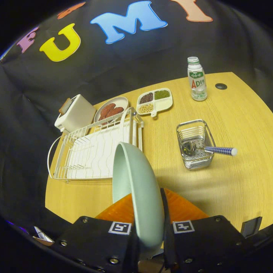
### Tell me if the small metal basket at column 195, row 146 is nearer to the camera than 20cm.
no

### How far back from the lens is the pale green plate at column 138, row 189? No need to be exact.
9cm

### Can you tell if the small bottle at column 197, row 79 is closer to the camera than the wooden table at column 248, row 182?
no

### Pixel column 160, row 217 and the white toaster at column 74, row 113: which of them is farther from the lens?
the white toaster at column 74, row 113

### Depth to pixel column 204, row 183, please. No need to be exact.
25cm

